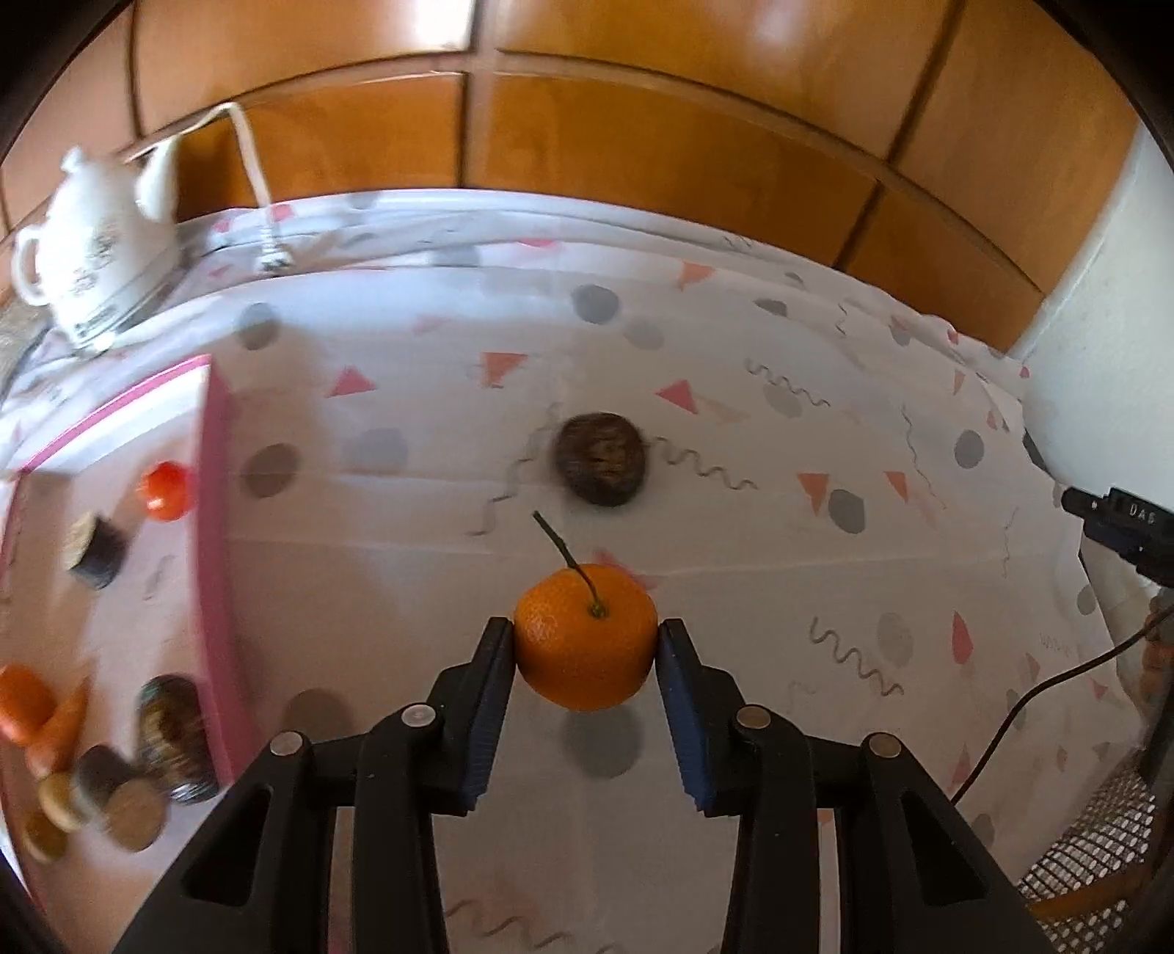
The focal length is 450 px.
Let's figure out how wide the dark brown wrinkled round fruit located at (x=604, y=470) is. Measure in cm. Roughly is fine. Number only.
4
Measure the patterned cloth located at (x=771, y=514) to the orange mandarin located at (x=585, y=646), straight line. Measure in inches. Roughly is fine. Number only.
6
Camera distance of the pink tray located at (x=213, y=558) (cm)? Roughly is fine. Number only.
14
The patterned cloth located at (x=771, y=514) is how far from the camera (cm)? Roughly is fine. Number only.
22
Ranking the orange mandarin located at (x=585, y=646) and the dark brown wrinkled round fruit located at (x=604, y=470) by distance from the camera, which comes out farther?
dark brown wrinkled round fruit
